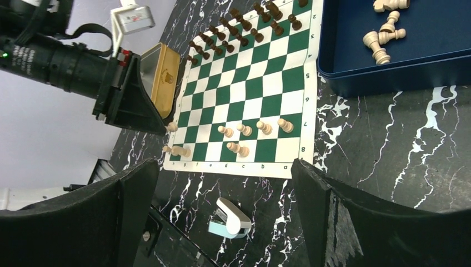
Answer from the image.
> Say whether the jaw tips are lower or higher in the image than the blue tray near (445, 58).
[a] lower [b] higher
[a]
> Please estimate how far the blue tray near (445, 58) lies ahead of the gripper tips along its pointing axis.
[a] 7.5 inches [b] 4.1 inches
[b]
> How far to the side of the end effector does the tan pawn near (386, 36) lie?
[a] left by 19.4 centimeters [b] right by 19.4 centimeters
[b]
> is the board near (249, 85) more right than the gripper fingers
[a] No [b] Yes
[b]
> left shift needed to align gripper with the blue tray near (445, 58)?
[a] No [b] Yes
[a]
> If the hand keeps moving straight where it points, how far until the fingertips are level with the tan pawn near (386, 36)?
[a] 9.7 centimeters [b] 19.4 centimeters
[b]
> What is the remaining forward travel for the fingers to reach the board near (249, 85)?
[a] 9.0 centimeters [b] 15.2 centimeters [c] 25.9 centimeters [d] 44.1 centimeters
[c]
